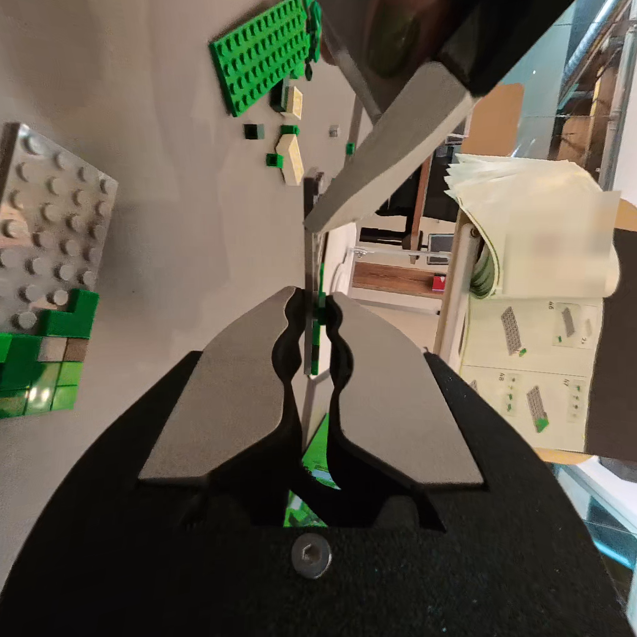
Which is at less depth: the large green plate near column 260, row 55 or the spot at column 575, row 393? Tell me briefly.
The large green plate near column 260, row 55 is closer.
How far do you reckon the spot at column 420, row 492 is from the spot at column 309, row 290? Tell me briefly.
Somewhere around 8.2 cm.
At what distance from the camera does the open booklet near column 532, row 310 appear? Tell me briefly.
Somewhere near 41.8 cm.
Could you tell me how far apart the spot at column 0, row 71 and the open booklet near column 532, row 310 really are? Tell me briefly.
Around 47.8 cm.
